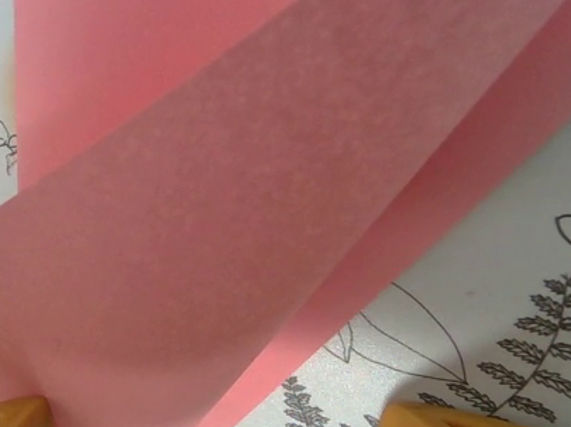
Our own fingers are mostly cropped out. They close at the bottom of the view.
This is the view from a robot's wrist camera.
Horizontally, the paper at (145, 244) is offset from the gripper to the left.
